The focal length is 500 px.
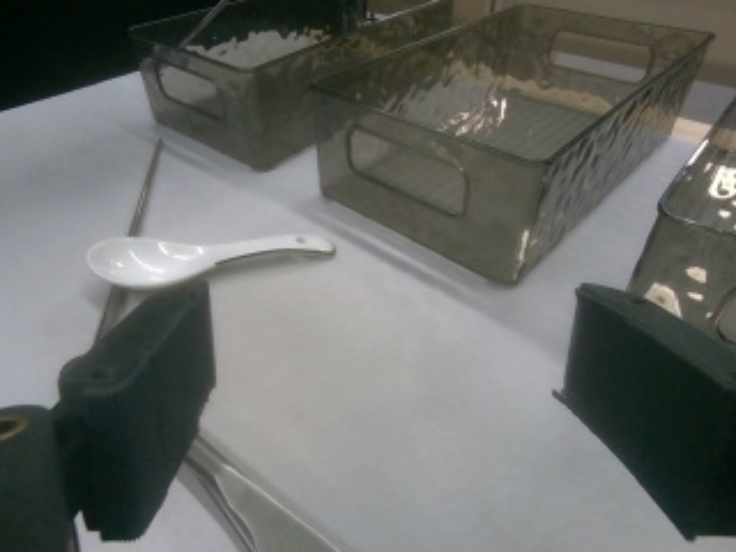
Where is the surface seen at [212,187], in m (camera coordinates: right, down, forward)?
(-0.112, -0.064, 0.355)

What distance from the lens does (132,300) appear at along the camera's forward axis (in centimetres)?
26.7

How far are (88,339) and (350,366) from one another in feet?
0.44

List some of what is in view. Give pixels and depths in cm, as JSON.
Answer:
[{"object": "counter", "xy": [376, 380], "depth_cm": 22.9}, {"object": "spoon", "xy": [192, 254], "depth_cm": 28.9}, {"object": "metal utensil", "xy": [249, 507], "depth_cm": 18.5}, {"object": "loose rod", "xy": [139, 212], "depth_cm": 32.9}]

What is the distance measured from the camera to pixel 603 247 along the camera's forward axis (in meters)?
0.30

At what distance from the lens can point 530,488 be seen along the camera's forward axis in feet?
0.63

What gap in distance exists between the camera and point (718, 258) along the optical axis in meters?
0.19

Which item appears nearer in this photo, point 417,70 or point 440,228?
point 440,228

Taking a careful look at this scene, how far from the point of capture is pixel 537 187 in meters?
0.23

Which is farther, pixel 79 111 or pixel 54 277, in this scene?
pixel 79 111

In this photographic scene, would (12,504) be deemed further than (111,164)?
No

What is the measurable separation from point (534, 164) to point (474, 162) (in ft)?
0.09

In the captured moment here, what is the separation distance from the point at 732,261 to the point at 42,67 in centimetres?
75.8

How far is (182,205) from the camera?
0.34m

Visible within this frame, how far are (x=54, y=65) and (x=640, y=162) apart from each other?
0.69m

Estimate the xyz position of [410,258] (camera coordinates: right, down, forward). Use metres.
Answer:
(0.024, -0.010, 0.295)

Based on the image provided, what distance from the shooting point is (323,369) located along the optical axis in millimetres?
234

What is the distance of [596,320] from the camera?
0.09m
